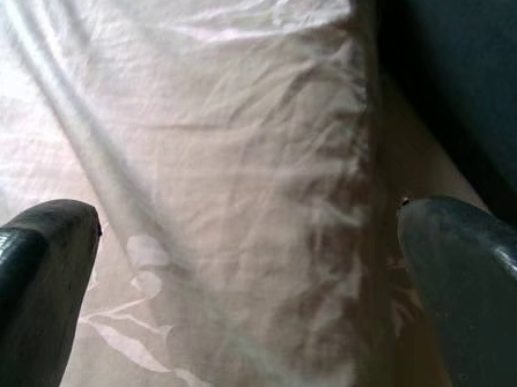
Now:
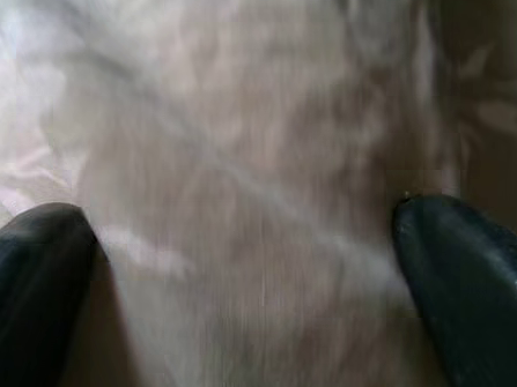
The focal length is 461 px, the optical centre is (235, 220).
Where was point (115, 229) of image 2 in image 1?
[181, 369]
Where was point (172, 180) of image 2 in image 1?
[213, 349]
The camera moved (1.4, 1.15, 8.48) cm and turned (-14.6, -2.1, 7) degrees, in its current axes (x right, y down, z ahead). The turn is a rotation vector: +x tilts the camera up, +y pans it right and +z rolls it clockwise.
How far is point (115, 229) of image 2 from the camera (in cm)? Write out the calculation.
Match in image 1: (181, 369)
Lens distortion: small
With the camera's turn undone = (181, 369) rotated by (14.6, 2.1, -7) degrees = (211, 251)
Parallax in x = 211 − 115 = 96 px
Pixels from centre = 211 − 235 = -24 px
Depth = (focal length × move right − pixels from centre × move ahead) / parallax = (461 × 1.4 − (-24) × 8.48) / 96 = (645.4 − (-203.52)) / 96 = 848.92 / 96 = 8.8 cm
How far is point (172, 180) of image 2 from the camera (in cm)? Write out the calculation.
Match in image 1: (213, 349)
Lens distortion: small
With the camera's turn undone = (213, 349) rotated by (14.6, 2.1, -7) degrees = (239, 229)
Parallax in x = 239 − 172 = 67 px
Pixels from centre = 239 − 235 = 4 px
Depth = (focal length × move right − pixels from centre × move ahead) / parallax = (461 × 1.4 − 4 × 8.48) / 67 = (645.4 − 33.92) / 67 = 611.48 / 67 = 9.1 cm
